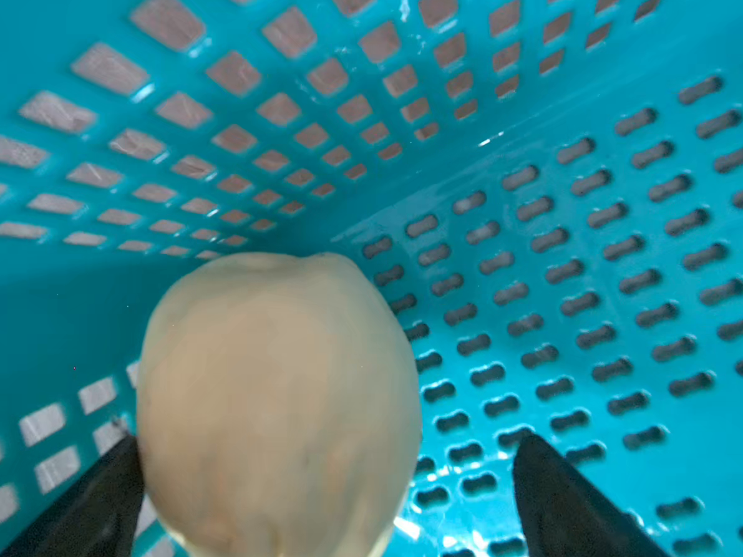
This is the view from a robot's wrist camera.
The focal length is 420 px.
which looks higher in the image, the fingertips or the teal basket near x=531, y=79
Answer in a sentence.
In the image, the teal basket near x=531, y=79 appears higher than the fingertips.
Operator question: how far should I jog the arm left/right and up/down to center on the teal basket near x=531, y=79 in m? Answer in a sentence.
Translate 0.049m right and 0.071m up.
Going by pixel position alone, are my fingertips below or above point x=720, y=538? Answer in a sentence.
The fingertips appear above point x=720, y=538 in the photo.
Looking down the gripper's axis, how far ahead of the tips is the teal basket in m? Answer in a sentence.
The teal basket is 0.044m ahead.
